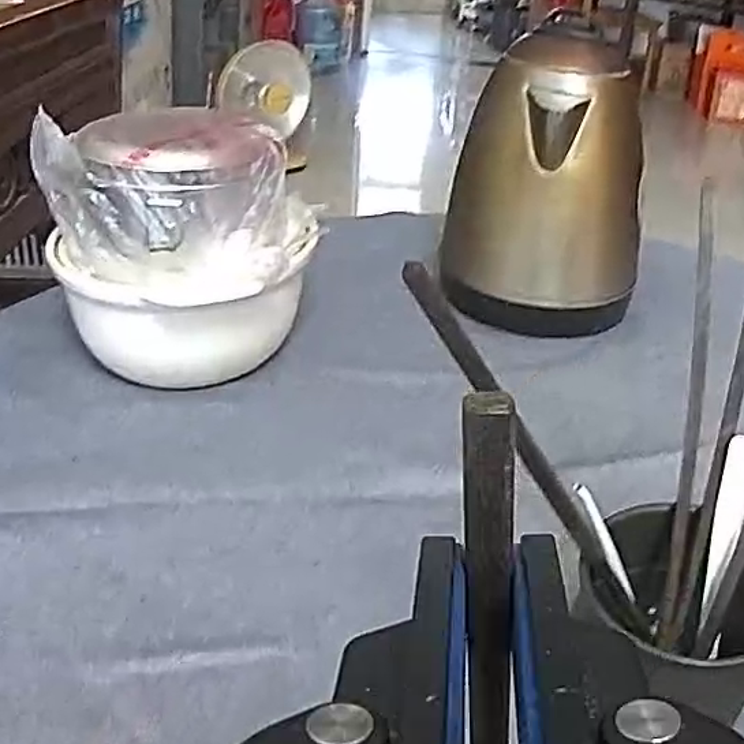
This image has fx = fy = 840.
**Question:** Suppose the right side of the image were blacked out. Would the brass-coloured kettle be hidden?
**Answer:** yes

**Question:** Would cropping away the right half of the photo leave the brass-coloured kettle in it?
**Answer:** no

